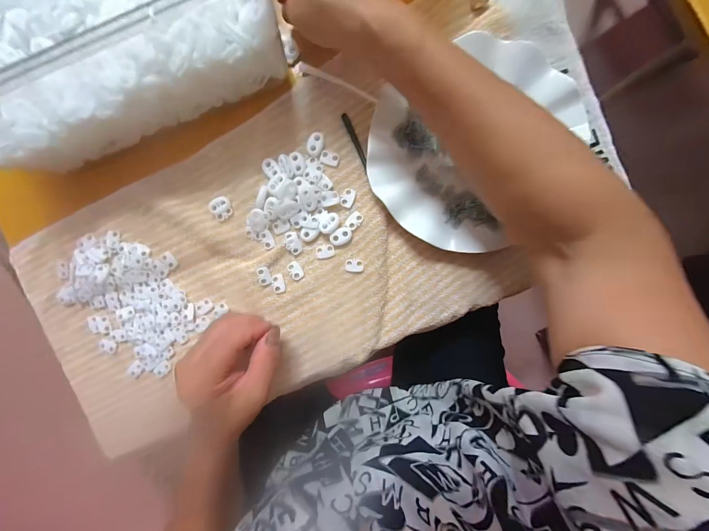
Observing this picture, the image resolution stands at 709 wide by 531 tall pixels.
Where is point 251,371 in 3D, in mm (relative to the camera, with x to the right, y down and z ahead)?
(-83, 86, 244)

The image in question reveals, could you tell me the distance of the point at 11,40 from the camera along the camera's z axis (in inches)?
9.25

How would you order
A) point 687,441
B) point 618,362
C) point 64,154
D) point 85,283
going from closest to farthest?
point 687,441 < point 618,362 < point 64,154 < point 85,283

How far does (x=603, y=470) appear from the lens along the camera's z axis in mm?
139

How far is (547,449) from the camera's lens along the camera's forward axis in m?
0.164

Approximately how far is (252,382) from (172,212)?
18.8 centimetres

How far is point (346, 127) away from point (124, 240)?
0.254 meters

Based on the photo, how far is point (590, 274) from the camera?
0.648ft

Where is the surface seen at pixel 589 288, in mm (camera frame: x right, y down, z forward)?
(155, 15, 198)

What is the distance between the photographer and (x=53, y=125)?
23.4 cm

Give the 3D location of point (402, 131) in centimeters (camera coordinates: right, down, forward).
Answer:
(4.4, -12.5, 27.9)

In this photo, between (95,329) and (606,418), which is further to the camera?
(95,329)

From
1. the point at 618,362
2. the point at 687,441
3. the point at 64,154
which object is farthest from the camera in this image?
the point at 64,154

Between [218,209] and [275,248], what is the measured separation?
0.068 meters

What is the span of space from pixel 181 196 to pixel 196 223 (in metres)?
0.031

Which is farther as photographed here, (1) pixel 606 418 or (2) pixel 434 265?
(2) pixel 434 265

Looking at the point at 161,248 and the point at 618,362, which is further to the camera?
the point at 161,248

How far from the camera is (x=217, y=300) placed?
30.9 cm

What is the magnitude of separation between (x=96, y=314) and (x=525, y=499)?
16.08 inches

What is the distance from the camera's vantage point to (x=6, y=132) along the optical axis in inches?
9.36

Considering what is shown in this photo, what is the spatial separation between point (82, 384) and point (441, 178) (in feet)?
1.428

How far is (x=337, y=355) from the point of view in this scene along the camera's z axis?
306mm

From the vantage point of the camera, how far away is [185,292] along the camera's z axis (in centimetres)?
30.9
